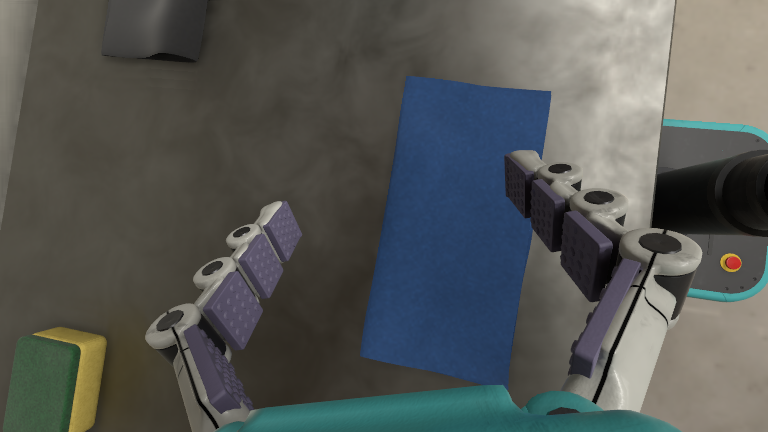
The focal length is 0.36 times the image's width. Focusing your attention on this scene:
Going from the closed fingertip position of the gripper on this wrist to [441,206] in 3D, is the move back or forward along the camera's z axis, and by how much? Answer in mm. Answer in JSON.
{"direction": "forward", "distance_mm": 112}

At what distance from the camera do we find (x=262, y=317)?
285 millimetres

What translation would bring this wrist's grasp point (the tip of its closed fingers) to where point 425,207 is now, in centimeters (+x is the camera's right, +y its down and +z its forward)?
(3.1, 0.0, 11.2)

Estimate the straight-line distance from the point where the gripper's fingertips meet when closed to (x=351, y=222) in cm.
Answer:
13.3

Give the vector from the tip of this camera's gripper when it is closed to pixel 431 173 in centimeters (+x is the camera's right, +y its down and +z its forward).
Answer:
(3.6, -3.0, 11.1)

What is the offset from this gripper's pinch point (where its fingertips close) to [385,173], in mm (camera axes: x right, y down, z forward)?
(-4, -32, 125)

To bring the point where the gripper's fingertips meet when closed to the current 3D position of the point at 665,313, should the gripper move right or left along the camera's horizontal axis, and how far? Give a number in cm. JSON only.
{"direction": "right", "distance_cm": 5.7}

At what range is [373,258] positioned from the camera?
0.895ft

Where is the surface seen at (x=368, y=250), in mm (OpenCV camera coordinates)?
(-14, 32, 274)

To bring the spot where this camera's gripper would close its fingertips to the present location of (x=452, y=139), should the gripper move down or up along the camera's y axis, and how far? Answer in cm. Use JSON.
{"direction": "up", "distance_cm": 6.0}

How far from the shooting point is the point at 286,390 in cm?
27.9

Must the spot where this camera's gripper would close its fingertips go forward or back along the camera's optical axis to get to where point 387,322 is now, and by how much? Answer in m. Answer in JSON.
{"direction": "forward", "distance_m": 0.116}

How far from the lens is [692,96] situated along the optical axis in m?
1.014

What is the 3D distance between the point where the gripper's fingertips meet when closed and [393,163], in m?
0.128

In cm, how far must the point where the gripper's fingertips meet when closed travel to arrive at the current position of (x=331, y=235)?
14.3

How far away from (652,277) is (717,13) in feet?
5.231

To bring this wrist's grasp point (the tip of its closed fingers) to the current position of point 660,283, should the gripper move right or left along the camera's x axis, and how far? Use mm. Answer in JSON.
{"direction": "right", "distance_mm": 60}

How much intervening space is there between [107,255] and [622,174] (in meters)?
0.496

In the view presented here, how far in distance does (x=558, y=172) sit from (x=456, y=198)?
151 millimetres

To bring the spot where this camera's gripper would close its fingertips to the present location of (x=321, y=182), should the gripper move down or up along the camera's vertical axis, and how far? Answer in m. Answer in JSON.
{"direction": "up", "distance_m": 0.024}
